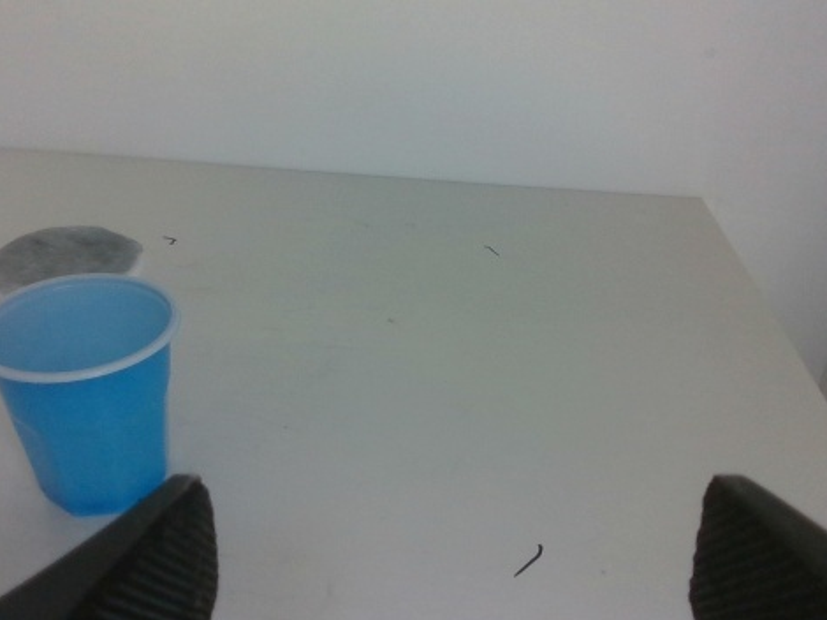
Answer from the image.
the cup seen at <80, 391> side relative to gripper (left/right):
left
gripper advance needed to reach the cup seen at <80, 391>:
14.5cm
